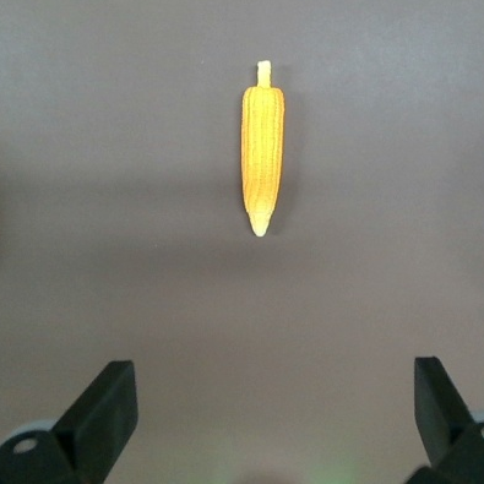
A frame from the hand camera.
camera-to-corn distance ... 54 cm
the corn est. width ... 5 cm
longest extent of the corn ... 21 cm
